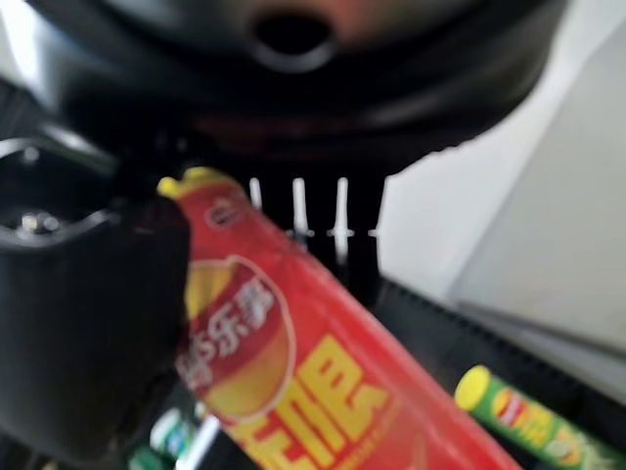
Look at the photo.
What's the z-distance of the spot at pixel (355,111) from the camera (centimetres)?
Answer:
Somewhere near 6 centimetres.
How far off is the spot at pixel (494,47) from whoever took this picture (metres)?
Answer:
I'd say 0.05 metres.
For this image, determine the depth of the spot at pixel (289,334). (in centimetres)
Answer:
7 centimetres, roughly.
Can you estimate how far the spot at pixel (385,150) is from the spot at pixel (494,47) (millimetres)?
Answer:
Just about 26 millimetres.
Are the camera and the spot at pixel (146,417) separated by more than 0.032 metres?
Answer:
yep
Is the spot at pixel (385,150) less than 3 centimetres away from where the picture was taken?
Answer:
nope
